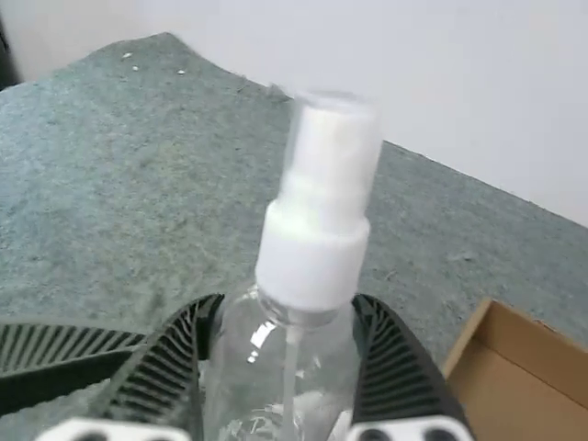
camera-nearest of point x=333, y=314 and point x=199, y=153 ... Point x=333, y=314.
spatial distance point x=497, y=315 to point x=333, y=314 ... 268 mm.
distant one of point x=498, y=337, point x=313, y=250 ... Point x=498, y=337.
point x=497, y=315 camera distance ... 332 mm.
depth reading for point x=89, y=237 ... 387 mm.
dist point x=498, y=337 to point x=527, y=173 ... 232 mm.
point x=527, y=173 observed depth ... 482 mm.
